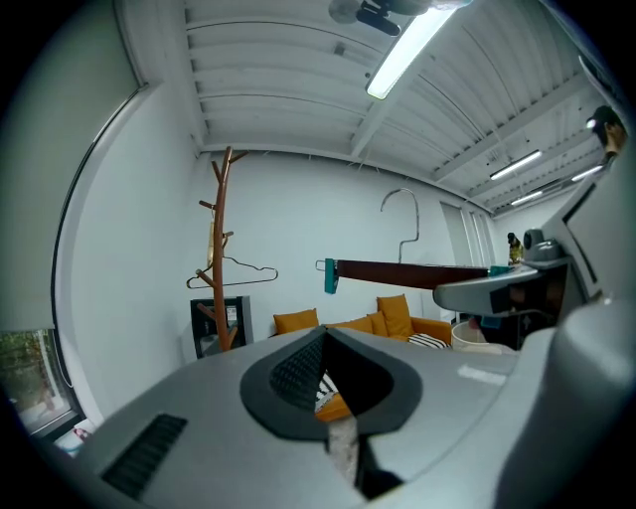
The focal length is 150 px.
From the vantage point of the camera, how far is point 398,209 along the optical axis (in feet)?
6.903

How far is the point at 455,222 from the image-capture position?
2633 mm

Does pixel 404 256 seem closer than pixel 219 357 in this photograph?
No

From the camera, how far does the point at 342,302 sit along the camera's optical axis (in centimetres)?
155.5

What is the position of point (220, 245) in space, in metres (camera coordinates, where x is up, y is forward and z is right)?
(0.029, 0.466, -0.346)

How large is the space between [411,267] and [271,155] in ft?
7.146

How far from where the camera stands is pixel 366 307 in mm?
1613

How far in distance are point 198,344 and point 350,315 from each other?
1415mm

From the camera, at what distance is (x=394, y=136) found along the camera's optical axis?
164.5 centimetres

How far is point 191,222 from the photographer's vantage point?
1.274 metres

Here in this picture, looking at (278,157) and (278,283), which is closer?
(278,283)

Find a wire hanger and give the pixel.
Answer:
(234, 274)

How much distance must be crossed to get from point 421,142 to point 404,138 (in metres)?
0.313

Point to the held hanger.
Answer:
(409, 272)

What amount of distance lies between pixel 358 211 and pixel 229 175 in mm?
1668

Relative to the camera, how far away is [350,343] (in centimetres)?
8.2

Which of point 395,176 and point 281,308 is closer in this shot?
point 281,308

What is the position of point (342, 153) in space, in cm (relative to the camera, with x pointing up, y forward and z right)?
(134.6, 178.7, 30.6)

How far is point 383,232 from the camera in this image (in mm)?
1910
